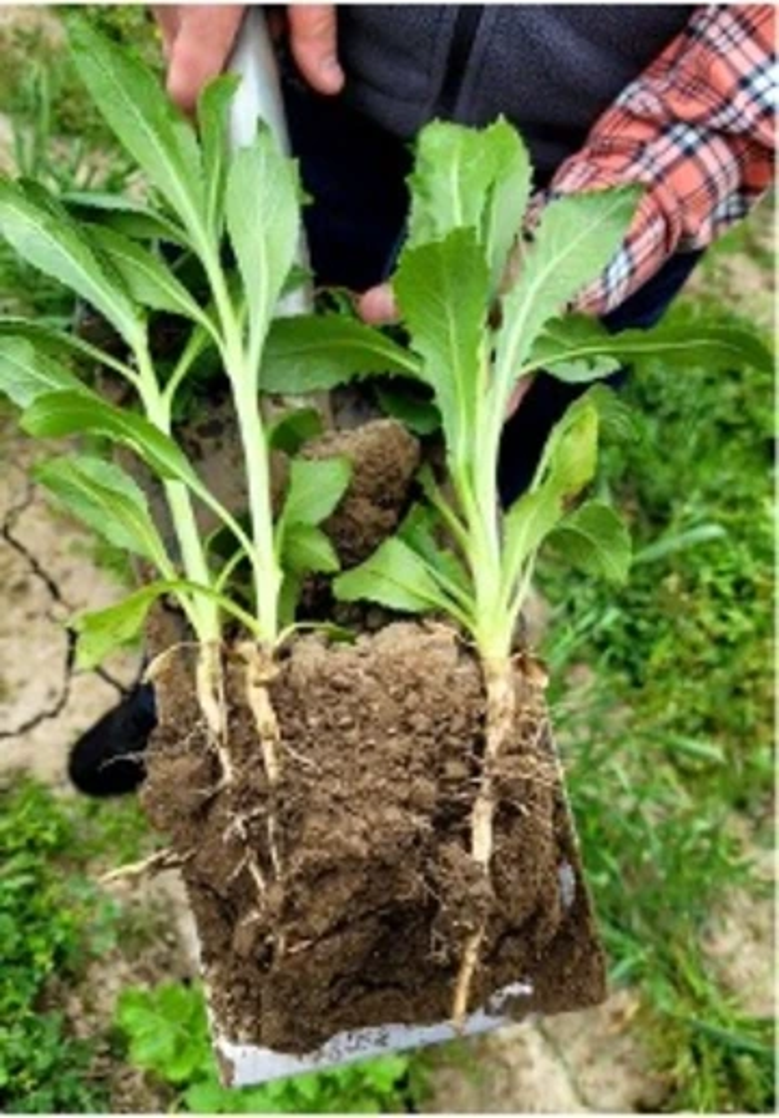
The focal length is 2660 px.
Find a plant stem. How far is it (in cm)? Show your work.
Position in the image: (254, 450)
Edges: (206, 251), (275, 641)
Apparent size = √((275 - 206)² + (641 - 251)²) = 396 px
Actual size ≈ 17.3 cm
Distance = focal length · actual size / apparent size = 2660 · 17.3 / 396 = 116.2 cm
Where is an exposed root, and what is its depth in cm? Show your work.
Position in the image: (487, 812)
Edges: (461, 1028), (505, 660)
Apparent size = √((505 - 461)² + (1028 - 660)²) = 371 px
Actual size ≈ 15.5 cm
Distance = focal length · actual size / apparent size = 2660 · 15.5 / 371 = 111.1 cm
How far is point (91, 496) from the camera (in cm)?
113.5
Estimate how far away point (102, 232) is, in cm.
118.8
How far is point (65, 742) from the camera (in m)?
1.61
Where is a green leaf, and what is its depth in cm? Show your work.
Position in the image: (449, 329)
Edges: (440, 241), (464, 459)
Apparent size = √((464 - 440)² + (459 - 241)²) = 219 px
Actual size ≈ 9.3 cm
Distance = focal length · actual size / apparent size = 2660 · 9.3 / 219 = 113.0 cm
